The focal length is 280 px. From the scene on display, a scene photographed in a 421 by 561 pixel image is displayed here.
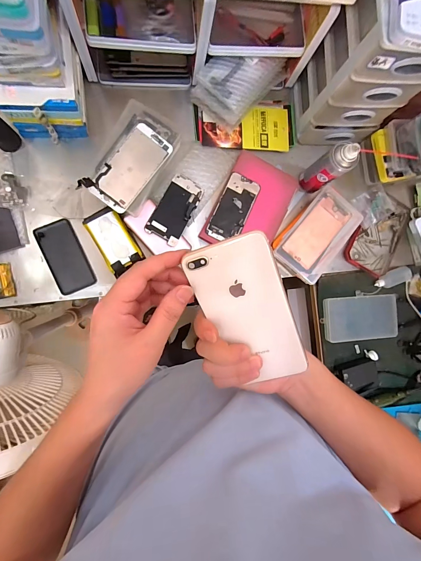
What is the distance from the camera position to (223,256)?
0.775 ft

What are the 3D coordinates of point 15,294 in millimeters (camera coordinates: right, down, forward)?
(-355, 25, 510)

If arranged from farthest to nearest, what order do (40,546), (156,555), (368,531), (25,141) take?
(25,141) → (40,546) → (368,531) → (156,555)

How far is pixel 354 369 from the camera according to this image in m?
0.633

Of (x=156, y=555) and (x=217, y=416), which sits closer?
(x=156, y=555)

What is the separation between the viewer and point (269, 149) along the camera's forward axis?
59.5 centimetres

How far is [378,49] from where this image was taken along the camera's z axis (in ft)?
1.261

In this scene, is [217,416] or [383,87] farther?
[383,87]

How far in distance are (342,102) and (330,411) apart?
0.504 m

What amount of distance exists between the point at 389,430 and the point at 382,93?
1.687ft

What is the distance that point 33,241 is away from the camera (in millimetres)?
520

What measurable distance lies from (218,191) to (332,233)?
0.254 meters

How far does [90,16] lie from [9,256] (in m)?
0.421

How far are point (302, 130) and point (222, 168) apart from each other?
18.8 centimetres

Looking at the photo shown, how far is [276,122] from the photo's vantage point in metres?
0.596

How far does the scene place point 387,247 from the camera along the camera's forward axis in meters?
0.638

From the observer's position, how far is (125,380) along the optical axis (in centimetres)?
22.8

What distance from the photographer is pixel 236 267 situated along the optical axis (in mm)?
240

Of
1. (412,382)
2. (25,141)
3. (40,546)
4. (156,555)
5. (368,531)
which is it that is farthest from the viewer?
(412,382)

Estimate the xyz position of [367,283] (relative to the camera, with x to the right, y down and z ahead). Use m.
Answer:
(0.370, 0.008, 0.660)

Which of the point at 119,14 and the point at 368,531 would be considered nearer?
the point at 368,531

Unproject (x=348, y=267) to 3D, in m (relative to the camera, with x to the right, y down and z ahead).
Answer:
(0.307, -0.030, 0.622)

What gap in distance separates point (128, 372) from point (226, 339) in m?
0.094
